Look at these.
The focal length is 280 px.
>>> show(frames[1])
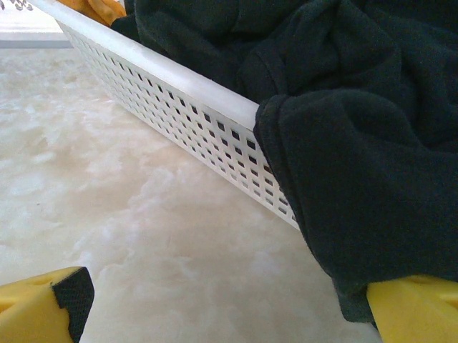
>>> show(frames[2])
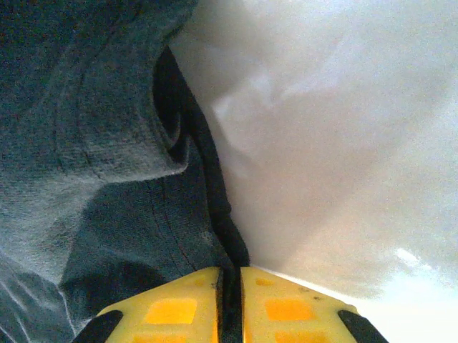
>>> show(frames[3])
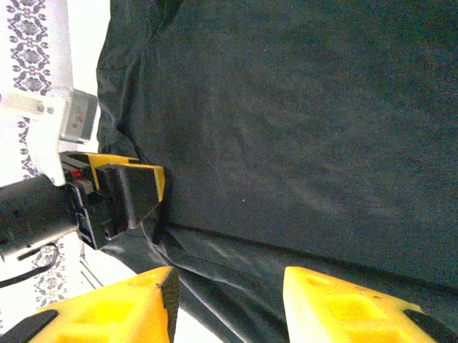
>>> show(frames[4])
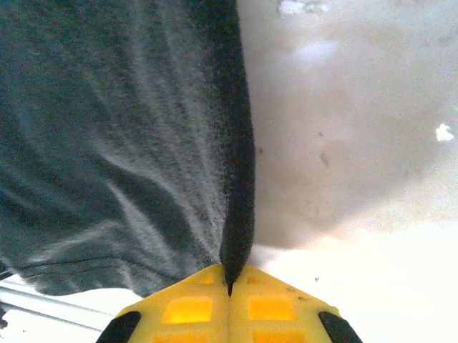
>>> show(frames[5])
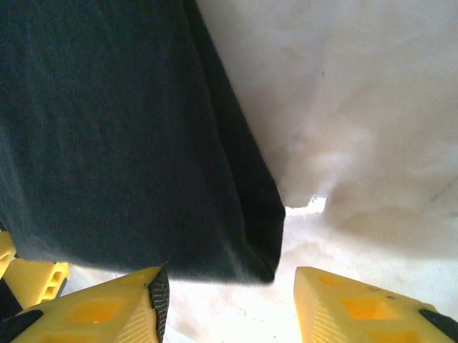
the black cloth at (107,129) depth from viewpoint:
4.5 in
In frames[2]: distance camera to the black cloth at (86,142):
2.8 in
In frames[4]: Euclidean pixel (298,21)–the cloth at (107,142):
2.9 in
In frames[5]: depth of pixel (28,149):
5.7 in
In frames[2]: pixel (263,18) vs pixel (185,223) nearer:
pixel (263,18)
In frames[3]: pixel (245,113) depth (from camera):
9.6 in
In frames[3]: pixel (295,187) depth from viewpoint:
8.4 in
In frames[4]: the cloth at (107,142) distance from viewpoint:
3.9 in
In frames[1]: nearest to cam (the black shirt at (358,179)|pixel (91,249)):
the black shirt at (358,179)
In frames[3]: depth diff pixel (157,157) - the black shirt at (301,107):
6.2 in
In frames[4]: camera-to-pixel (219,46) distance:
2.7 in
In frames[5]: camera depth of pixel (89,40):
4.0 in
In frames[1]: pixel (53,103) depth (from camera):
11.3 in
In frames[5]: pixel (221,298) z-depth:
6.2 in
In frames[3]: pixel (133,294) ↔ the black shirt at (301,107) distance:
6.8 in
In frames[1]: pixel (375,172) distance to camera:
2.7 in
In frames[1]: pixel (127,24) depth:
7.3 in
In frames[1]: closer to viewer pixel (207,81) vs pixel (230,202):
pixel (207,81)
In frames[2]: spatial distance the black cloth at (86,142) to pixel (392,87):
3.0 in
